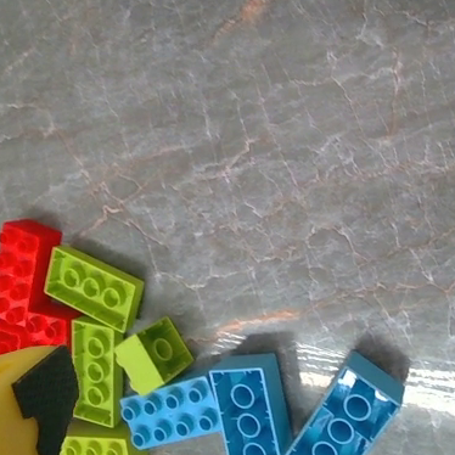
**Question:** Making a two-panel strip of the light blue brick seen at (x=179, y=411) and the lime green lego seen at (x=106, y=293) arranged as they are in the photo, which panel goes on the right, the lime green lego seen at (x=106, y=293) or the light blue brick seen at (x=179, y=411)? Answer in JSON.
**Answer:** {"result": "the light blue brick"}

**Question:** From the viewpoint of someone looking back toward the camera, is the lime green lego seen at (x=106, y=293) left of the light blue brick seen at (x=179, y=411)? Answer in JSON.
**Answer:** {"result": "no"}

